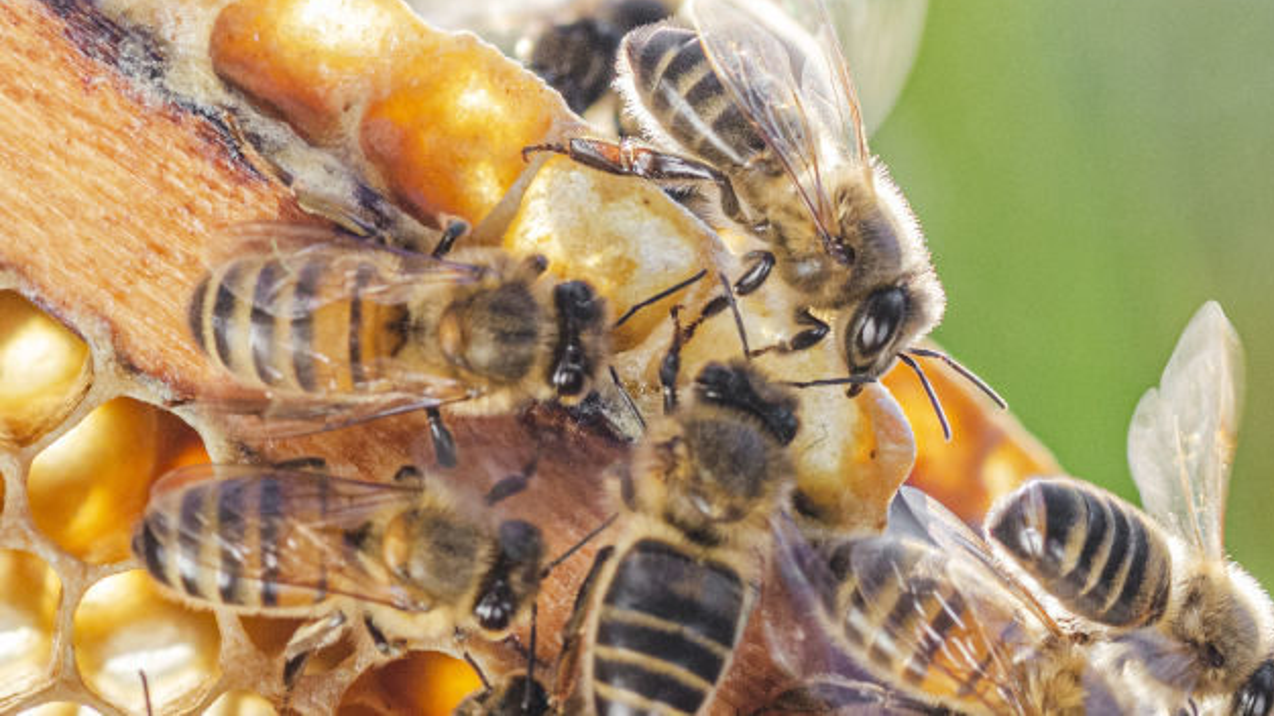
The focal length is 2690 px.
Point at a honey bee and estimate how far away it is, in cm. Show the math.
Pixel: (397, 334)
Edges: (190, 314), (609, 350)
Size in the image = sqrt((609 - 190)**2 + (350 - 314)**2) = 421 px
Actual size ~ 1.3 cm
Distance = focal length * actual size / size in the image = 2690 * 1.3 / 421 = 8.3 cm
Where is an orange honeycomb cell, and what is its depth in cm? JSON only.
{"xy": [458, 129], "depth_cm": 8.3}
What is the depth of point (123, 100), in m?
0.080
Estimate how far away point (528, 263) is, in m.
0.083
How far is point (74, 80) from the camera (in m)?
0.080
